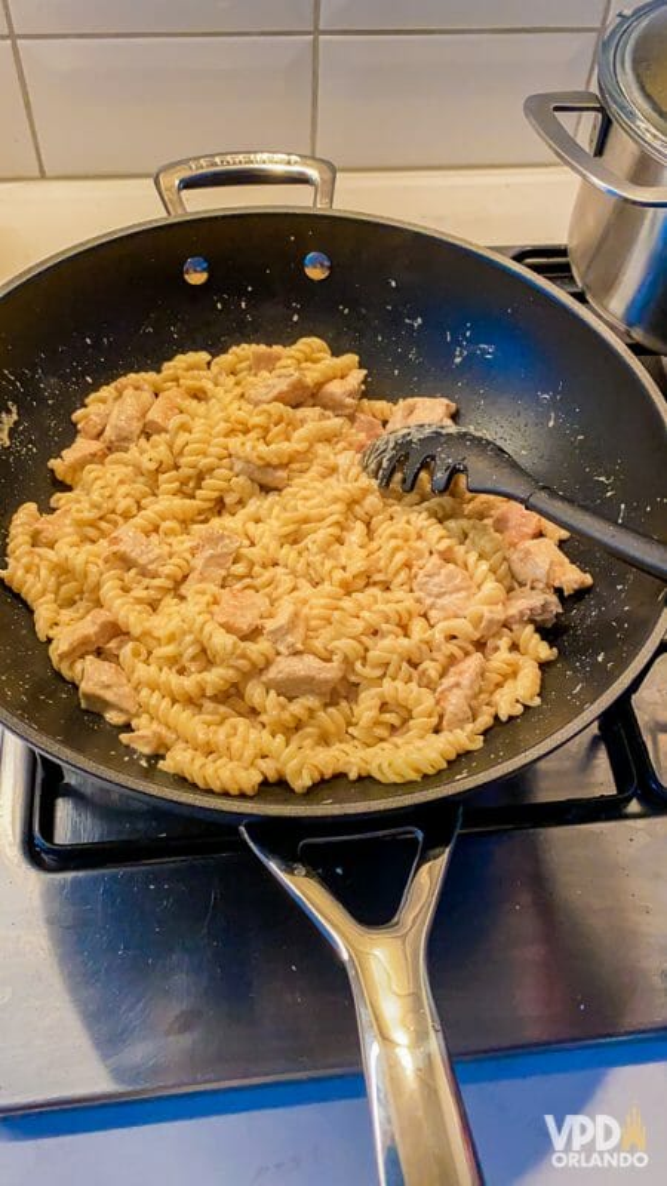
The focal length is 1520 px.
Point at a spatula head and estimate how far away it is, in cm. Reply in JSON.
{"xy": [446, 461], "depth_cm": 71.1}
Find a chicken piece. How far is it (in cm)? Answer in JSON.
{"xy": [546, 567], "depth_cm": 69.7}
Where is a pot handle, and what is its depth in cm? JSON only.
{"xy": [243, 175], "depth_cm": 75.6}
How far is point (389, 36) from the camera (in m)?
0.82
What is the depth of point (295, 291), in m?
0.79
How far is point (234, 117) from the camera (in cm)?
85.2
